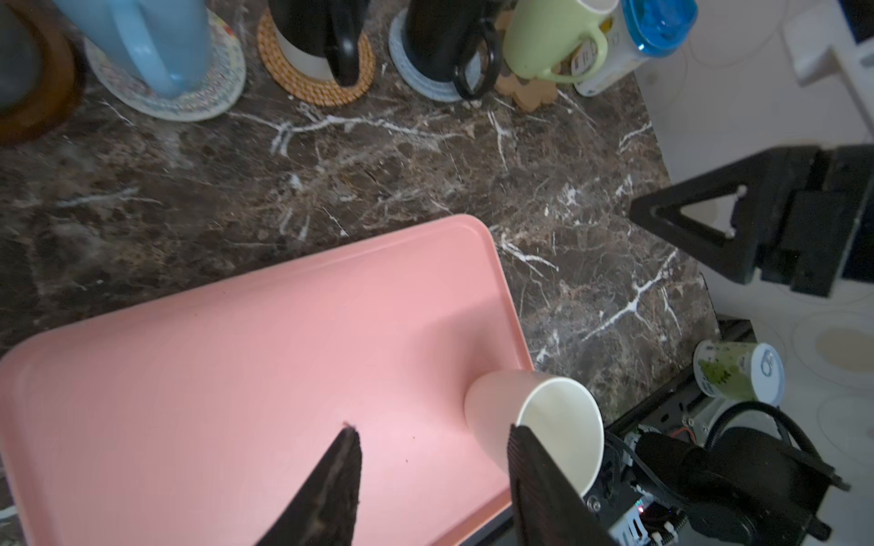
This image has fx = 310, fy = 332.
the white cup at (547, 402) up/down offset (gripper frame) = 4.9 in down
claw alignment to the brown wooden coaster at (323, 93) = 4.0 in left, 4.0 in up
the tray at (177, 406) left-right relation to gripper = left
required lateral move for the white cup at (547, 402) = right
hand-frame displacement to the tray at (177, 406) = 7.3 in left, 3.7 in down, 4.0 in forward
